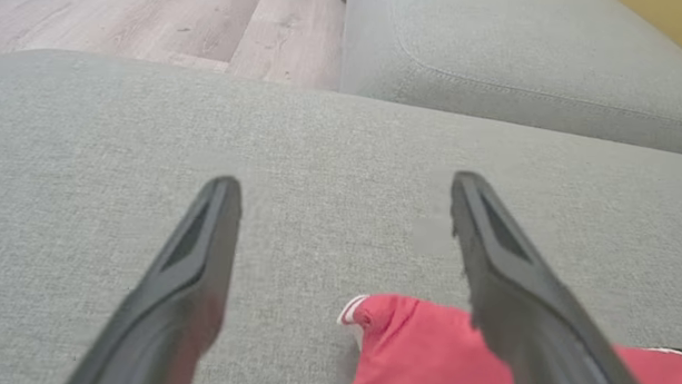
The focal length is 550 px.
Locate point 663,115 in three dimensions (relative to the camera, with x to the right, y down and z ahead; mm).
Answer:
(414, -98, 684)

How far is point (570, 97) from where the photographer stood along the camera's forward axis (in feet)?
2.201

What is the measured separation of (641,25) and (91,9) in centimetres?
128.5

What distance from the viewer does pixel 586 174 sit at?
0.418 meters

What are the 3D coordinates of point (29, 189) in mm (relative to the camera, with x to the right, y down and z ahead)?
(-170, -1, 296)

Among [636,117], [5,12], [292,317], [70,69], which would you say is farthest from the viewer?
[5,12]

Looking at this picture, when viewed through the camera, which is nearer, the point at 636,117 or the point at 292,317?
the point at 292,317

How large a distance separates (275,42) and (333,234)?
1237mm

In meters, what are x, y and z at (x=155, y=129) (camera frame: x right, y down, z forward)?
(-0.126, -0.042, 0.365)

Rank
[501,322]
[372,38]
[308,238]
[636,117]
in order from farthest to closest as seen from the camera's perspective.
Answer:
[372,38] > [636,117] > [308,238] > [501,322]

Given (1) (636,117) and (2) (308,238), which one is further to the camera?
(1) (636,117)

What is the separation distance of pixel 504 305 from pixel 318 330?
0.183m

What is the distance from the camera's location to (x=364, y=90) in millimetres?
742

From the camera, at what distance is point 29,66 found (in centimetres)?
42.2

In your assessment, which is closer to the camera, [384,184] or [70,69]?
[384,184]

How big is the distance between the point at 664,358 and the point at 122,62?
1.441ft

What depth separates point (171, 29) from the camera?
1.385 metres

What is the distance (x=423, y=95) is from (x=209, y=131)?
356mm

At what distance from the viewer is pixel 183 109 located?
39.3 cm

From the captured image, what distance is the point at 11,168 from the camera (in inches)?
12.18

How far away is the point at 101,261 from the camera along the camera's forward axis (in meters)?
0.265

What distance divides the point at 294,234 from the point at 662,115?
23.41 inches

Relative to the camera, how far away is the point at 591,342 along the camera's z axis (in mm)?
70
